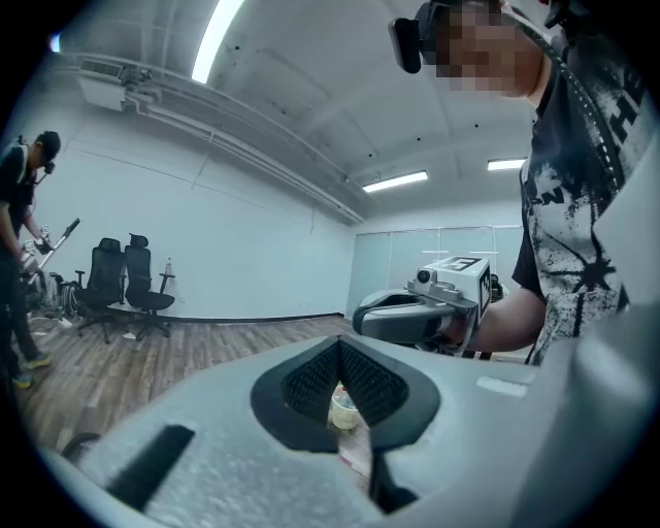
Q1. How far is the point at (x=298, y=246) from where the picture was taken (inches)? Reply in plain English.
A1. The distance from the camera to the point at (x=298, y=246) is 131.9 in.

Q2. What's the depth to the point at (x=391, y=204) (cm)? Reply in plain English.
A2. The point at (x=391, y=204) is at a depth of 380.1 cm.

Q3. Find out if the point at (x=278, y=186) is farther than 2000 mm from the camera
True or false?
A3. True

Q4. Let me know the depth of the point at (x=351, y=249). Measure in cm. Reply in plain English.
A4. Along the camera's viewing axis, the point at (x=351, y=249) is 457.2 cm out.

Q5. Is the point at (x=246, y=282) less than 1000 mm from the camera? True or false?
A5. False

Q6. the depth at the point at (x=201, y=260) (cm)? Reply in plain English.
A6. The z-distance from the camera to the point at (x=201, y=260) is 200.6 cm.

